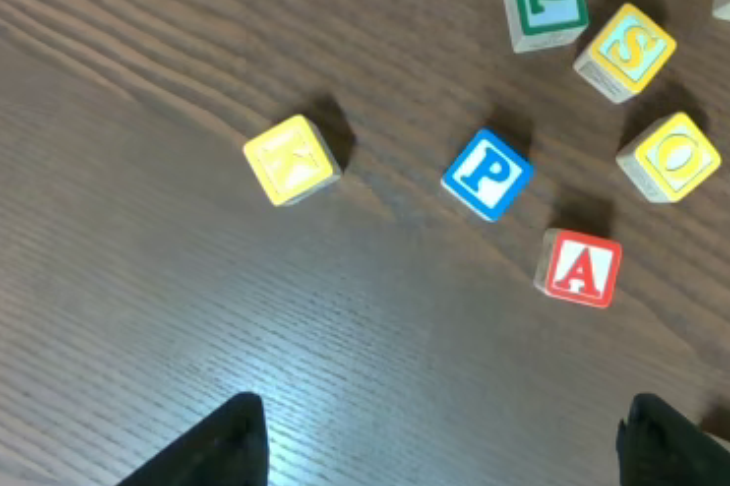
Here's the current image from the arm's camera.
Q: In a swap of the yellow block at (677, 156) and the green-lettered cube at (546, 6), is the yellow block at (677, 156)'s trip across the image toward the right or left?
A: left
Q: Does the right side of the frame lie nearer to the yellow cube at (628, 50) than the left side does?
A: yes
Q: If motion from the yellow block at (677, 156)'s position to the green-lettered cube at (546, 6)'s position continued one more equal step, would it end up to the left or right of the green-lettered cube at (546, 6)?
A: left
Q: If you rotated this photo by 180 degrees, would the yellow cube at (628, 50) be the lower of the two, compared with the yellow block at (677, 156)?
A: yes
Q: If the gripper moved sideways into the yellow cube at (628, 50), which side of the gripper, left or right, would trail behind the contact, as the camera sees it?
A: left
